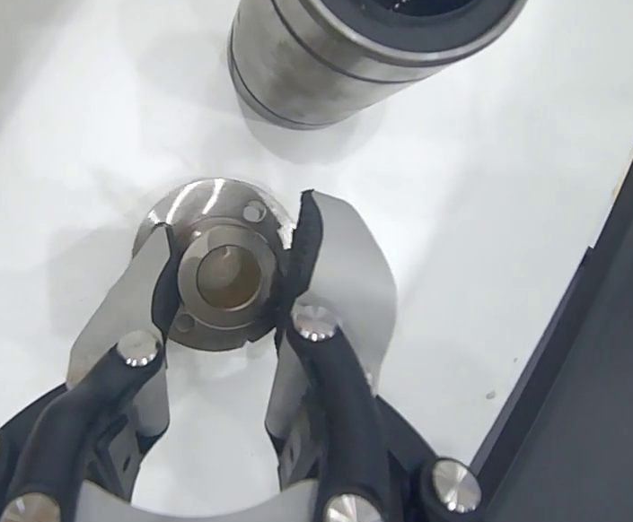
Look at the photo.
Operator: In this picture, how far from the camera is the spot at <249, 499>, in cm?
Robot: I'd say 15.6 centimetres.
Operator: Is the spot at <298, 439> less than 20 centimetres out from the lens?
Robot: yep
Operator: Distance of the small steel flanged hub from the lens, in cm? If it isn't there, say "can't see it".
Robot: Maybe 12.6 centimetres.
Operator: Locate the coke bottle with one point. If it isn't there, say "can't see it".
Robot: can't see it
